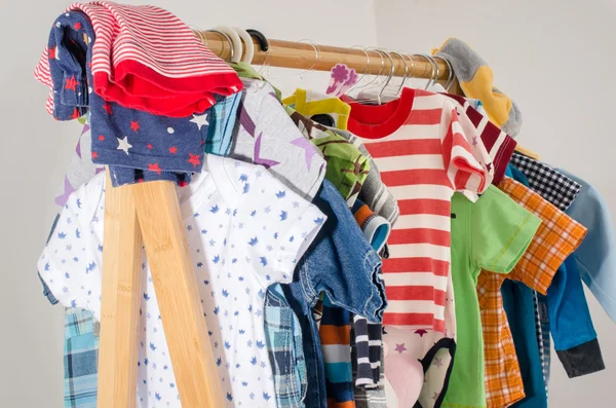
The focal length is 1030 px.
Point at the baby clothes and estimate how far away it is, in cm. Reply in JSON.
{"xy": [421, 195], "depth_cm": 139.4}
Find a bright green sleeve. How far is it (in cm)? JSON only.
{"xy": [500, 231], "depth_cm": 139.6}
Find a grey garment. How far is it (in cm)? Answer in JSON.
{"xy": [275, 141], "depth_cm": 112.3}
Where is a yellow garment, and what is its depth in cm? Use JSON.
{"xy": [476, 80], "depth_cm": 152.8}
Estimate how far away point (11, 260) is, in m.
1.48
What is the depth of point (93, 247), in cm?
123.1
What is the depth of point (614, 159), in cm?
196.7
